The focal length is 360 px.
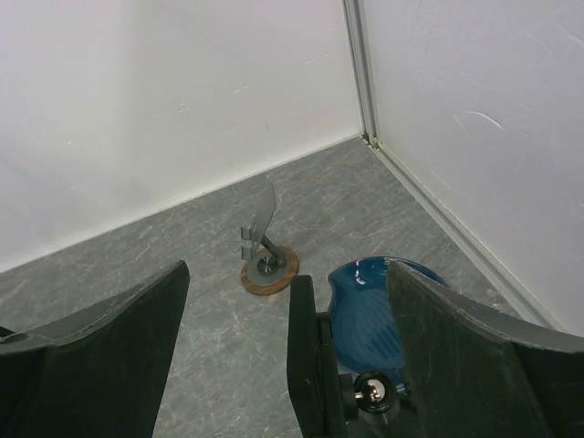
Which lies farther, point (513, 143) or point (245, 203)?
point (245, 203)

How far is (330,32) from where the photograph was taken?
2.206 ft

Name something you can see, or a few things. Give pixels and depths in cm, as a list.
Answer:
- black stand [306, 357]: 17.5 cm

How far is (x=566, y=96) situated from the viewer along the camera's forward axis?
1.002 feet

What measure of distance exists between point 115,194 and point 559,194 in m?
0.768

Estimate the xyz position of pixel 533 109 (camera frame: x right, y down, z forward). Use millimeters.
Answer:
(238, -108, 346)

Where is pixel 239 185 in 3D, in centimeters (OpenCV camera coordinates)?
(-10.8, -7.3, 76.2)

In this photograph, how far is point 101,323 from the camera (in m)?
0.085

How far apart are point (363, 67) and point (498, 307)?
19.93 inches

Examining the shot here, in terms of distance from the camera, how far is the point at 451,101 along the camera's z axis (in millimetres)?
476

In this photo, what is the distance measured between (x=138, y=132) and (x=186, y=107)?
10.9cm

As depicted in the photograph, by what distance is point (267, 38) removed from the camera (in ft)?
2.146

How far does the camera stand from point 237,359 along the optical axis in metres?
0.461

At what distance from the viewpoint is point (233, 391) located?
430mm

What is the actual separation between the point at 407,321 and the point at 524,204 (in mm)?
369

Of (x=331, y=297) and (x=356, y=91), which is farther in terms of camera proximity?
(x=356, y=91)

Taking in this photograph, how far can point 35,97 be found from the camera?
623mm

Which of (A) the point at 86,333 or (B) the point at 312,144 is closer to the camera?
(A) the point at 86,333
